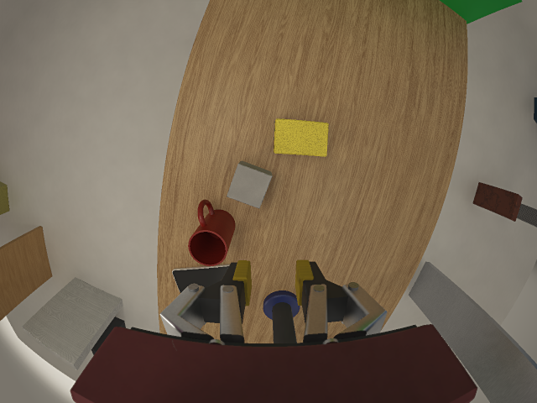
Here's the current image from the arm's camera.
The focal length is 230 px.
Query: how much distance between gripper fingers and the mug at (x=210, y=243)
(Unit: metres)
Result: Estimated at 0.345 metres.
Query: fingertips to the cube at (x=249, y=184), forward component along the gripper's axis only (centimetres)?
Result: 27.3 centimetres ahead.
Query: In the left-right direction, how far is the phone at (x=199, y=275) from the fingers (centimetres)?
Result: 16.8 centimetres to the left, more or less.
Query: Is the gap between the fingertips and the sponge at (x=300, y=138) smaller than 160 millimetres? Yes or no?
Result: no
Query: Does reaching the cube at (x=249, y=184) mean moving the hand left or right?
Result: left
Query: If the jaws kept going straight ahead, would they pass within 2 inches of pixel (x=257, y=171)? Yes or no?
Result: yes
